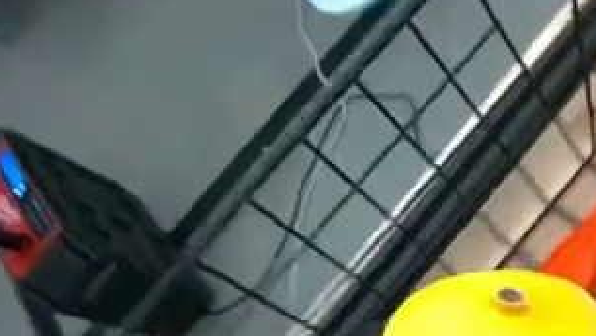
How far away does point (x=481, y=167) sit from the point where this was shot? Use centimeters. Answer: Its depth is about 30.5 cm.
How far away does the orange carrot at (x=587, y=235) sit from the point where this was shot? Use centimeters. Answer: Around 25.2 cm.
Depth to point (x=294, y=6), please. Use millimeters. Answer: I'd estimate 1862 mm.
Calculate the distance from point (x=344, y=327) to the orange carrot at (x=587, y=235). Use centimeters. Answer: Approximately 12.3 cm.
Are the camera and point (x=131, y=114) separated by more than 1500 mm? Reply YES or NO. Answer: YES
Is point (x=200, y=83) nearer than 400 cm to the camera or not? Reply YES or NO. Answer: YES
